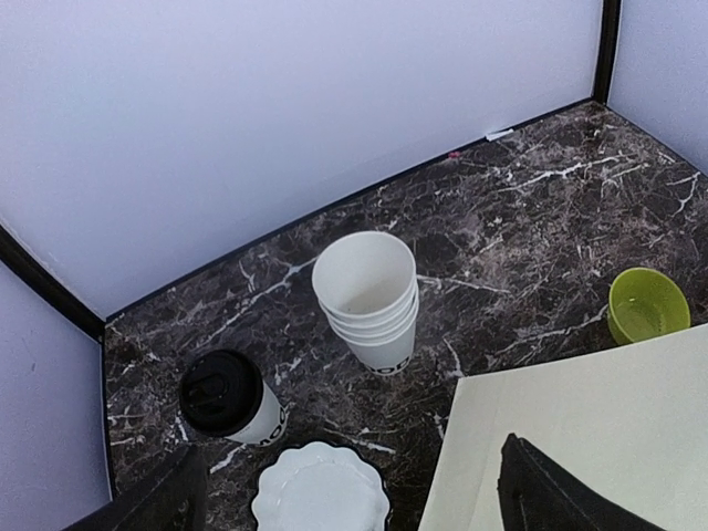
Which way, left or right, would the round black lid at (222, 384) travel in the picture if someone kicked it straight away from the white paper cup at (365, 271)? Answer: Left
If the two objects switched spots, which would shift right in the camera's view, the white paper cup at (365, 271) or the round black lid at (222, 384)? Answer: The round black lid
